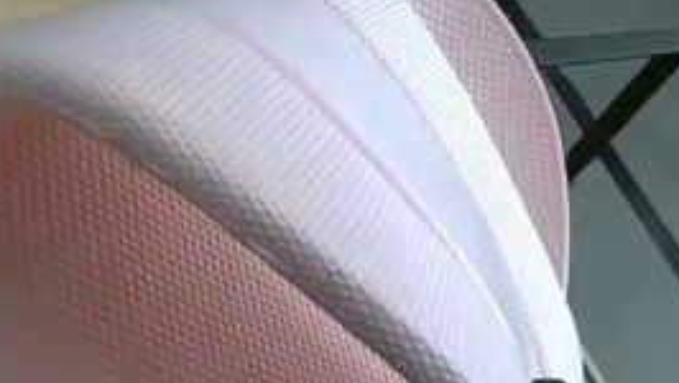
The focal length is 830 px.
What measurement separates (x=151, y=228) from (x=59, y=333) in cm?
2.1

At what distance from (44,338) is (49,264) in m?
0.011

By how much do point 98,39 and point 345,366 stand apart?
7.0 centimetres

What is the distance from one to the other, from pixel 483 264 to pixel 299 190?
0.104 ft

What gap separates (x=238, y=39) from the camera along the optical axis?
9.3cm

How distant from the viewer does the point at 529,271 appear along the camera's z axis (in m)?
0.121

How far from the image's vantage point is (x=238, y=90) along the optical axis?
86 mm

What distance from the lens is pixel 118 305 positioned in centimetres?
13.0

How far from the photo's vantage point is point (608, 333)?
5.475 ft

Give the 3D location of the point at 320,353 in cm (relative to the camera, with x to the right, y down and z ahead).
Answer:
(-0.3, 2.7, 13.5)

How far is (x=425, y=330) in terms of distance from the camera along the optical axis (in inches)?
3.12

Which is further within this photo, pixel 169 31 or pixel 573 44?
pixel 573 44

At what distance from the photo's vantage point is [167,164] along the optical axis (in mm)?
76

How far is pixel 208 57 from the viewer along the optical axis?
88 millimetres

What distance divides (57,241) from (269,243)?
2.32 inches

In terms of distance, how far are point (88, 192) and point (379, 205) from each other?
54 millimetres

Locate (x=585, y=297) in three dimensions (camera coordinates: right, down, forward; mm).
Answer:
(525, 224, 1704)

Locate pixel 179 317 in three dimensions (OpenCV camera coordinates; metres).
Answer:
(-0.025, 0.020, 0.133)

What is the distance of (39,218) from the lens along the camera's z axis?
123 millimetres
